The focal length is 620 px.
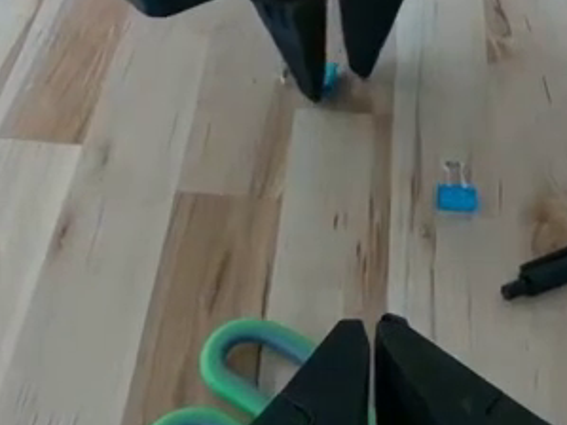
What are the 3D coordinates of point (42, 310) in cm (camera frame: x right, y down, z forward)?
(-8.9, 3.6, 23.2)

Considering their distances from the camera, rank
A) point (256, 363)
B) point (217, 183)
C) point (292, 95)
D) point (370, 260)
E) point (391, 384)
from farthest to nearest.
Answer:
point (292, 95) > point (217, 183) > point (370, 260) > point (256, 363) > point (391, 384)

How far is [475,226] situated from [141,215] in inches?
5.33

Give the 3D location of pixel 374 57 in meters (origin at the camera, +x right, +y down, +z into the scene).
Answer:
(0.040, -0.067, 0.270)

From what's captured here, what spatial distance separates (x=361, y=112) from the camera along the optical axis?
279mm

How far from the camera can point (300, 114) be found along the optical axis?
278 mm

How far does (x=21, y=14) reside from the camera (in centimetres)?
31.5

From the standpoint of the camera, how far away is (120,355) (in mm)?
221

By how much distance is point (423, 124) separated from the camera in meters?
0.274

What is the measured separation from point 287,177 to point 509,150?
0.098 meters

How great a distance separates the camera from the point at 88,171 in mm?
264

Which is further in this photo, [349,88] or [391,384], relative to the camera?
[349,88]

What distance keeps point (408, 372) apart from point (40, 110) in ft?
0.807

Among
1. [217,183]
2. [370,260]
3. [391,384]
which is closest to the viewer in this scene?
[391,384]

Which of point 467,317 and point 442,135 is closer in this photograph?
point 467,317

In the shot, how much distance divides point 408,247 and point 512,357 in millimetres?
57

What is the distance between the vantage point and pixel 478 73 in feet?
0.952

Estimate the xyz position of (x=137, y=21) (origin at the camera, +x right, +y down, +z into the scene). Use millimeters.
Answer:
(-71, -93, 311)

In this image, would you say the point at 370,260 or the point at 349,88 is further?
the point at 349,88

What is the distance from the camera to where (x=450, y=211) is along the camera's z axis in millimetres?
250

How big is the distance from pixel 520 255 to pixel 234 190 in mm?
119

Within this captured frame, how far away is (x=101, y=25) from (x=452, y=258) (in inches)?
7.98

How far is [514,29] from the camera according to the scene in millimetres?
305
